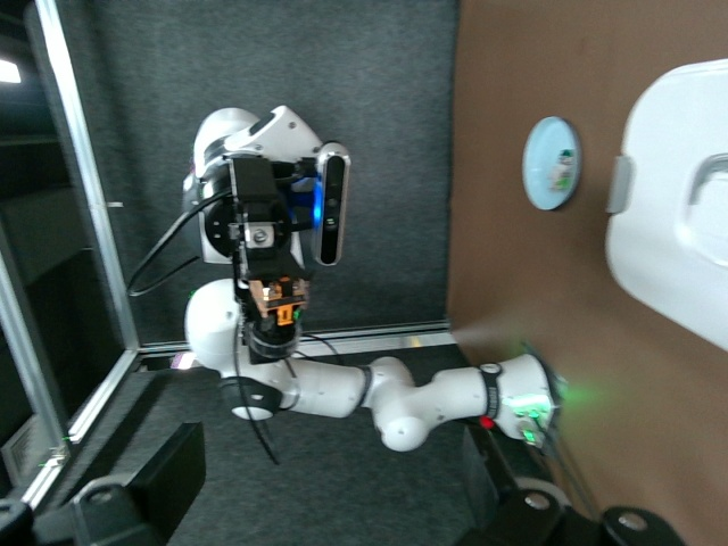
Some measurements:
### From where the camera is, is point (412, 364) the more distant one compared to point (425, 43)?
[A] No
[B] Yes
B

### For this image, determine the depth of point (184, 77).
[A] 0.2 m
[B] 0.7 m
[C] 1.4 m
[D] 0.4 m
C

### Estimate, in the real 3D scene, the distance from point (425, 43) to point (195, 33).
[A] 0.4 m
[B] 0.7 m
B

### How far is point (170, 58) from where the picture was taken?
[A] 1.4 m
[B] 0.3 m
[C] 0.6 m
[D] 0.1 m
A

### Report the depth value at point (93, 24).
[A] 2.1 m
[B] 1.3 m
B

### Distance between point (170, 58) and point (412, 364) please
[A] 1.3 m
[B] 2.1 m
A

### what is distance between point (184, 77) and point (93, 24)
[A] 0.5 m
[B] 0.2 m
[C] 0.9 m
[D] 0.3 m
D

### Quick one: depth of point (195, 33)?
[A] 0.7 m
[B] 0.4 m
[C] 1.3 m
C

